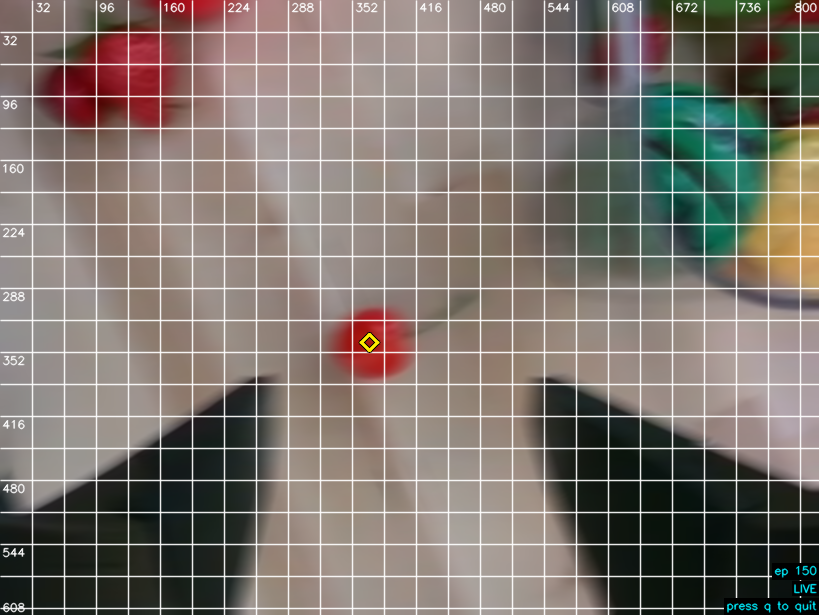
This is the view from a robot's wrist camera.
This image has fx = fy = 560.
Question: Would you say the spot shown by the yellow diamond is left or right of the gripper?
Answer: Left

